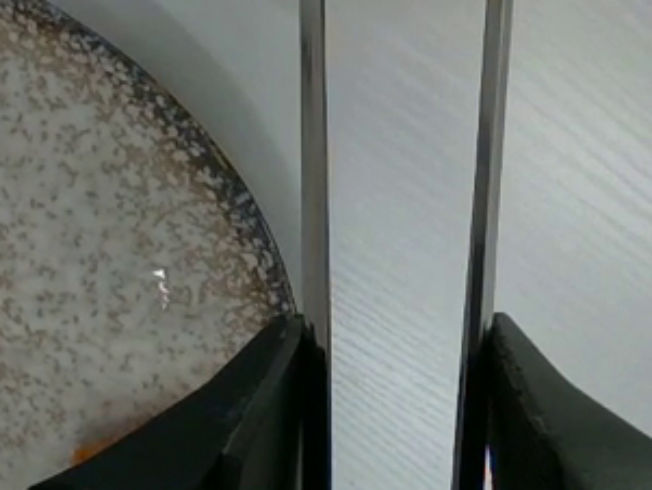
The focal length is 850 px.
What's the distance from my viewpoint to pixel column 434, row 217? Close to 27.7 cm.
What's the distance from my viewpoint to pixel column 447, row 272? Close to 28.2 cm.
What's the distance from my viewpoint to pixel column 542, row 269? Close to 27.8 cm.
What's the distance from my viewpoint to pixel column 98, row 126? Close to 26.7 cm.
What's the distance from my viewpoint to pixel column 397, row 285? Close to 28.6 cm.
